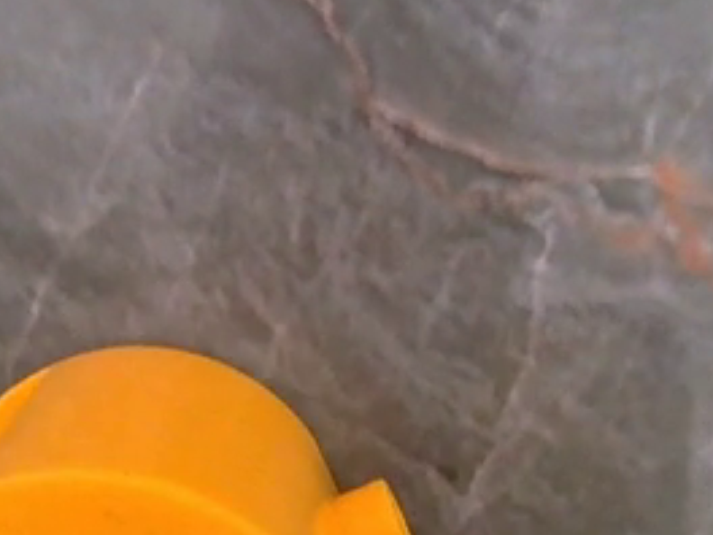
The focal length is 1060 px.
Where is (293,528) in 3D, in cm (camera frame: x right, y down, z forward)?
(-0.5, 1.8, 7.4)

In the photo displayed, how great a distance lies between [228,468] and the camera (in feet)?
0.24

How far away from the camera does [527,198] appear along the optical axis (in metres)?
0.10

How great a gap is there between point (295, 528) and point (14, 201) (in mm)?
42

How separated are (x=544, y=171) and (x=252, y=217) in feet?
0.08

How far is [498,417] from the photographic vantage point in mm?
98

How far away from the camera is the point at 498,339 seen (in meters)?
0.10

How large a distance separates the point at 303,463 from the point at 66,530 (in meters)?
0.03

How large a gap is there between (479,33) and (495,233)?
0.02 meters

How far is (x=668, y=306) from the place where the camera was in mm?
96

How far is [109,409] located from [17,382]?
0.02 metres

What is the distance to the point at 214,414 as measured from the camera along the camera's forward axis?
0.08 meters

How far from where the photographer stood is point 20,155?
9.4 centimetres

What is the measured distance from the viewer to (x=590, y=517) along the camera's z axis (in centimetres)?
10.0

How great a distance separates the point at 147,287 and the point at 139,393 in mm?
15

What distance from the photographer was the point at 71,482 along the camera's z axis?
0.07 m

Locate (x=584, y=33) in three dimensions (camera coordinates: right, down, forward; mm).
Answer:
(19, -20, 92)

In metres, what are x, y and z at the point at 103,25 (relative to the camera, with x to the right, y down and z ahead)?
(-0.023, -0.022, 0.092)
